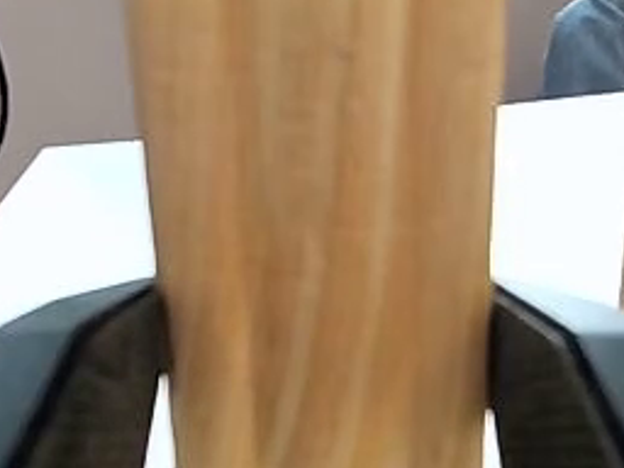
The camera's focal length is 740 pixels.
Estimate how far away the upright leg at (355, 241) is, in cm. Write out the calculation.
Actual size ≈ 4.1 cm
Edges: (157, 241), (488, 241)
Size in the image = 488 − 157 = 331 px
Distance from the camera = focal length × actual size ÷ size in the image = 740 × 4.1 ÷ 331 = 9.2 cm
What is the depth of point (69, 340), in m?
0.078
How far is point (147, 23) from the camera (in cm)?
8.6
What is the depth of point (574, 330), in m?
0.078
